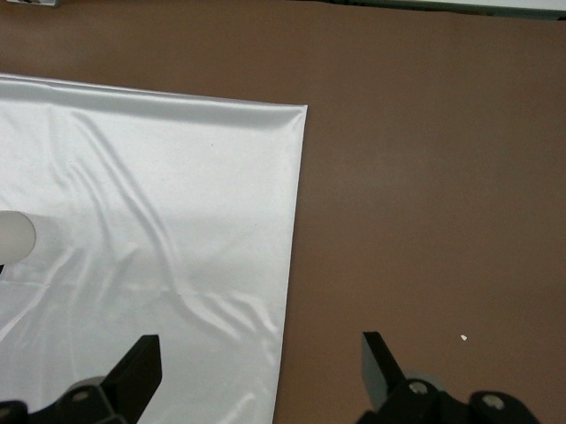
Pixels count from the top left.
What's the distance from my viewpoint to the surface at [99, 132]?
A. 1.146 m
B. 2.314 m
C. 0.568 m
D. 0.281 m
C.
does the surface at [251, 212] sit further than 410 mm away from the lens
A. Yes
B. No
A.
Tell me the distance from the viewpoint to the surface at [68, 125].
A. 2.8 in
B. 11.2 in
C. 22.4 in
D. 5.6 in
C.
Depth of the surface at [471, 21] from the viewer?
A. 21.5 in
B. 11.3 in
A.
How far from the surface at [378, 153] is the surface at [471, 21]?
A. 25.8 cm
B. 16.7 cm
A.
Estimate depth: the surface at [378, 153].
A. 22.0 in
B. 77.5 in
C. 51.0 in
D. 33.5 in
A.
